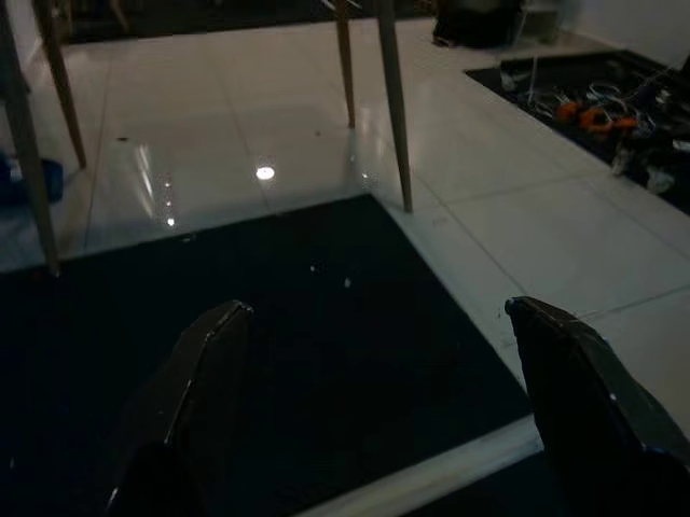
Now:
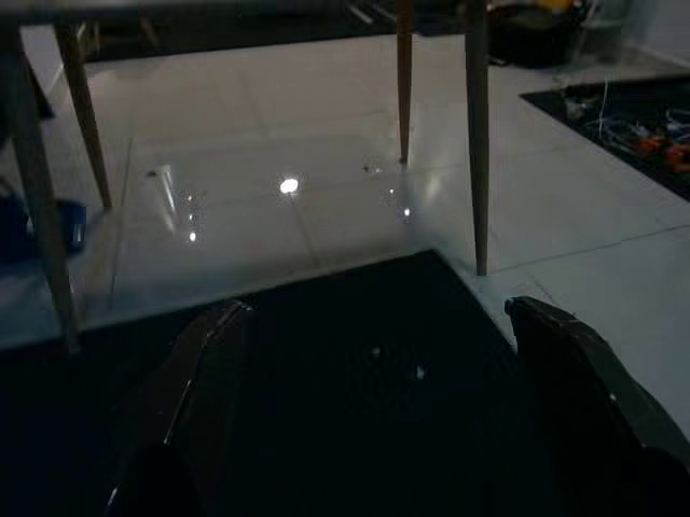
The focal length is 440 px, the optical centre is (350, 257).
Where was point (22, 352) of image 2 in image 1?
[10, 276]
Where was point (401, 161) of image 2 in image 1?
[349, 126]
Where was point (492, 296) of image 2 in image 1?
[416, 229]
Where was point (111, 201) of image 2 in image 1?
[86, 161]
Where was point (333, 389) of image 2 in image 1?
[275, 295]
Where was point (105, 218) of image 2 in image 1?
[80, 173]
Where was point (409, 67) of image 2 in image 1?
[347, 37]
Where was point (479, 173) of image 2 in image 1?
[397, 120]
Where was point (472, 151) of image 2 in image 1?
[390, 101]
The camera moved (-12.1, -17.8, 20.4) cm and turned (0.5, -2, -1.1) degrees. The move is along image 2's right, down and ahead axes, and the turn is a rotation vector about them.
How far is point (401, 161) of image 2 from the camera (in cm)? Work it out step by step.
Match in image 1: (349, 126)
Lens distortion: small
Corrected for the turn = (349, 126) rotated by (-0.5, 2, 1.1) degrees = (367, 130)
Disparity in x = 367 - 401 = -34 px
Pixels from centre = 367 - 350 = 17 px
Depth = (focal length * move right - pixels from centre * move ahead) / disparity = (440 * (-12.1) - 17 * 20.4) / (-34) = (-5324 - 346.8) / (-34) = -5670.8 / (-34) = 166.8 cm
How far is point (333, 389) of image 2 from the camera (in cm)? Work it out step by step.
Match in image 1: (275, 295)
Lens distortion: small
Corrected for the turn = (275, 295) rotated by (-0.5, 2, 1.1) degrees = (290, 297)
Disparity in y = 297 - 389 = -92 px
Pixels from centre = 297 - 257 = 40 px
Depth = (focal length * move down - pixels from centre * move ahead) / disparity = (440 * (-17.8) - 40 * 20.4) / (-92) = (-7832 - 816) / (-92) = -8648 / (-92) = 94.0 cm
